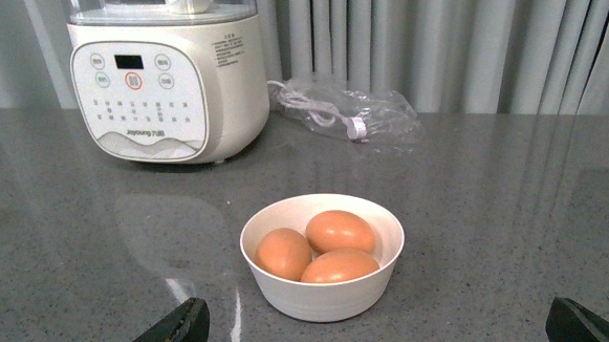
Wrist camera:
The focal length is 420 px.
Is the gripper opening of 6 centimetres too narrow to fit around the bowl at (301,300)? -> yes
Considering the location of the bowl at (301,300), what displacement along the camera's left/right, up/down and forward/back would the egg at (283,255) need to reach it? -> right by 1.4 centimetres; down by 2.7 centimetres; back by 2.1 centimetres
